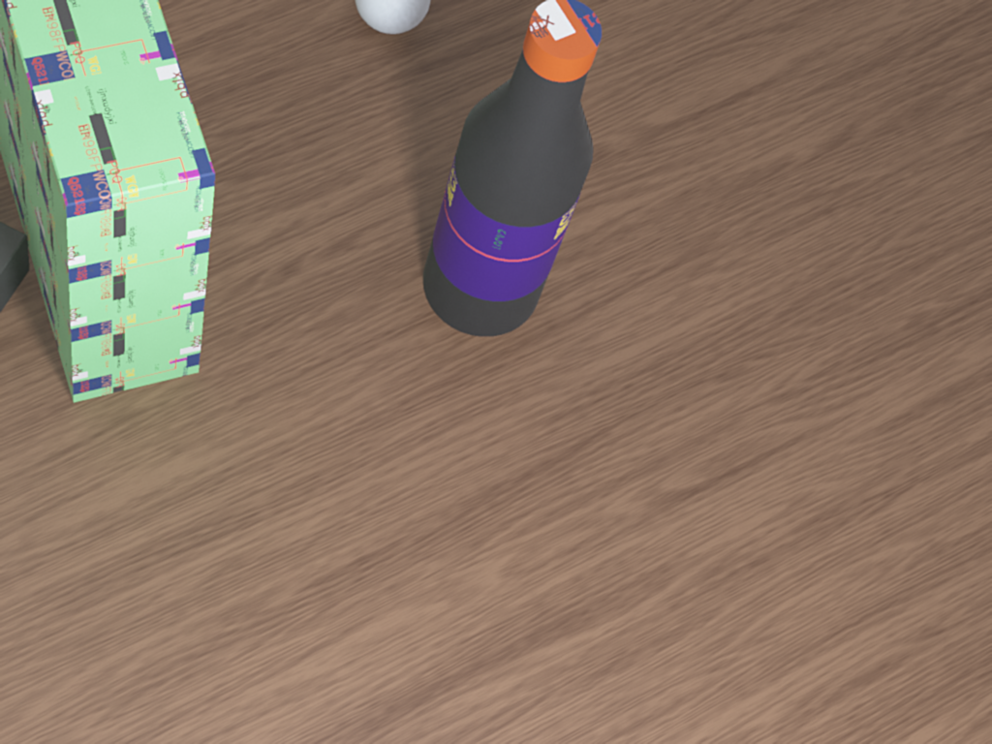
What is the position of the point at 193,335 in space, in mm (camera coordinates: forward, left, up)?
(1030, 141, 17)

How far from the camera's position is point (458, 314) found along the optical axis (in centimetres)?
108.8

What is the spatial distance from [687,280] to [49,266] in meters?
0.328

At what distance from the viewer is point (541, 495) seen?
107.2 cm

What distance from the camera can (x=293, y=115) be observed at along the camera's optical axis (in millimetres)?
1139

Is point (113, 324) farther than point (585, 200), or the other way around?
point (585, 200)

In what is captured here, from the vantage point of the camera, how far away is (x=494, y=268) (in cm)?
103.8

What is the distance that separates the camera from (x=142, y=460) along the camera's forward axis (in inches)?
41.24

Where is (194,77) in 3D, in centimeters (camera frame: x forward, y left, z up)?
(114.0, 15.6, 15.2)

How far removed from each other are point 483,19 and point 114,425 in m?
0.306

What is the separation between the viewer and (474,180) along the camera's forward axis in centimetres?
98.5

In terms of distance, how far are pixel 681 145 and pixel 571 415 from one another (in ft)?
0.562

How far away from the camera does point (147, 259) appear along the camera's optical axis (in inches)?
37.22

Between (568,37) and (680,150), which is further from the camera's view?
(680,150)

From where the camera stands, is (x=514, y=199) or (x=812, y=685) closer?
(x=514, y=199)

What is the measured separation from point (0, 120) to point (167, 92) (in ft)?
0.610

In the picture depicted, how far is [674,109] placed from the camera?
1.178 m
